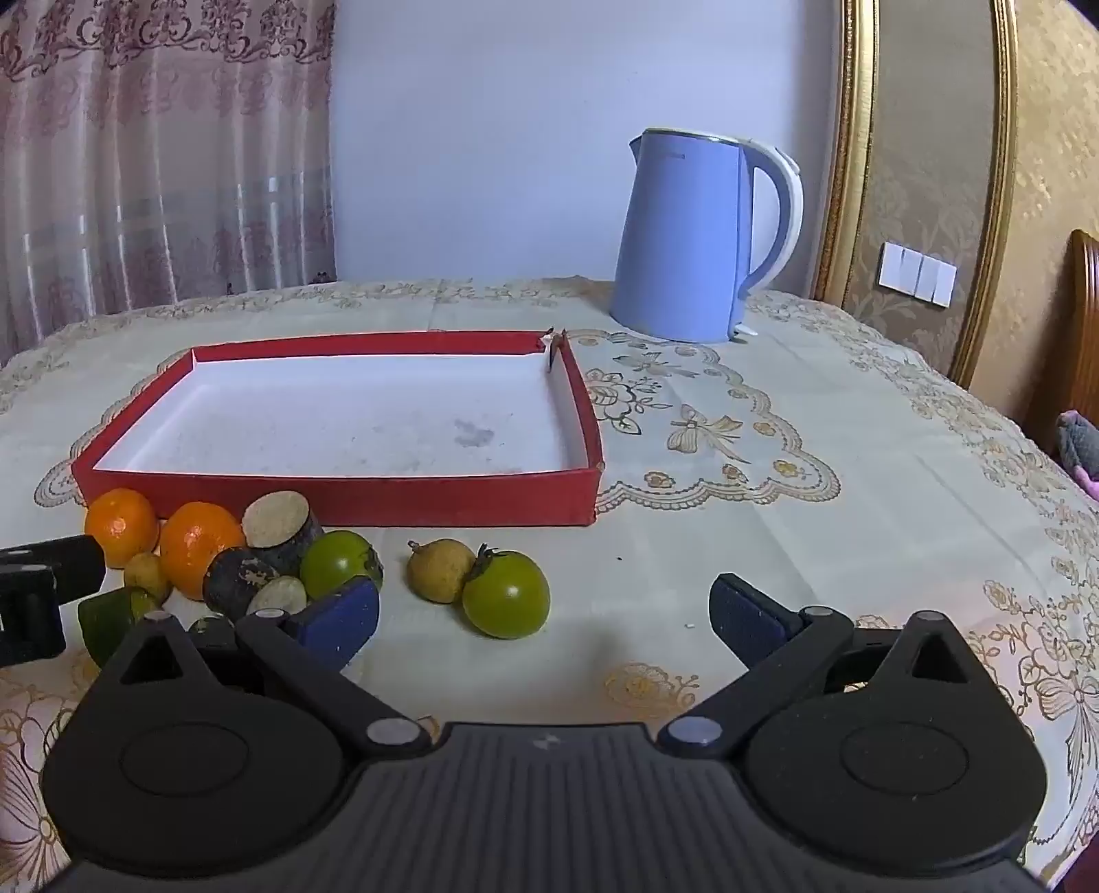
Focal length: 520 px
Which arrow key, left or right, moves a cursor on this image from the green tomato at (505, 593) toward the blue electric kettle? right
For an observer way out past the blue electric kettle and the green tomato at (505, 593), facing the camera, which would be the foreground object, the green tomato at (505, 593) or the blue electric kettle? the blue electric kettle
If this photo were rotated a quarter turn clockwise, would the blue electric kettle end up below or above the green tomato at (505, 593)? below
At a constant speed, which of the green tomato at (505, 593) or the blue electric kettle would the camera reach sooner if heading straight for it? the green tomato
Would a sleeve tailored to the blue electric kettle be too loose on the green tomato at (505, 593)? yes
Placing ten identical items end to end, which would make the shorter row: ten of the green tomato at (505, 593) or the blue electric kettle? the green tomato
